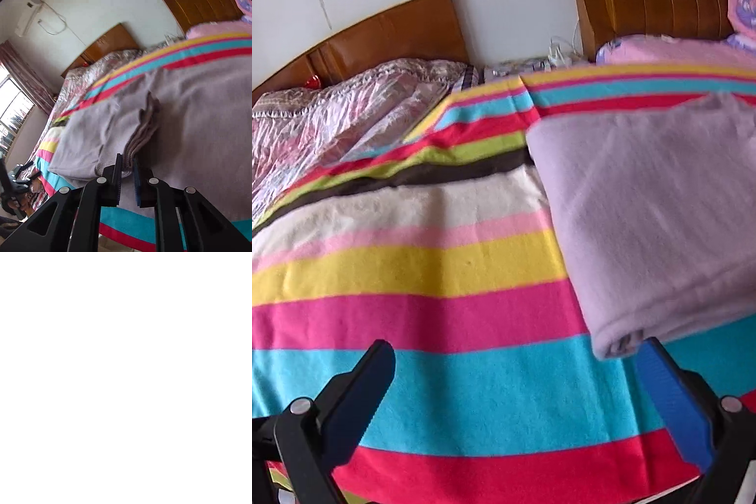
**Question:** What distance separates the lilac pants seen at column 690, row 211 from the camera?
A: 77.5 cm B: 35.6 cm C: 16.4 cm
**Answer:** C

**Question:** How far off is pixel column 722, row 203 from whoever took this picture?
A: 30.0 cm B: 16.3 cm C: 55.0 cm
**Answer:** B

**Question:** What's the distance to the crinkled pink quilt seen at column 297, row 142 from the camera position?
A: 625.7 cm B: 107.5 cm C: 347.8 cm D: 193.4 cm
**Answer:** B

